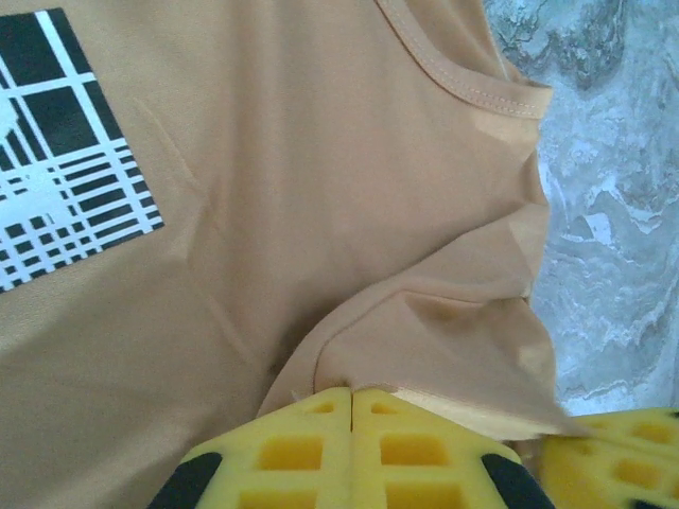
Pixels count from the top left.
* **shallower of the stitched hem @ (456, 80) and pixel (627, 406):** the stitched hem @ (456, 80)
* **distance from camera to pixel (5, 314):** 0.091 meters
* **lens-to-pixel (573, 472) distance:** 0.118 meters
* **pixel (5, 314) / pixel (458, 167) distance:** 0.158 meters
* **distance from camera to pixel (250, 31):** 0.126 meters
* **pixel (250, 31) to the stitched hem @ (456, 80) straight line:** 0.088 meters
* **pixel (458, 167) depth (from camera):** 0.176 meters
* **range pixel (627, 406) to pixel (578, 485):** 0.211 meters
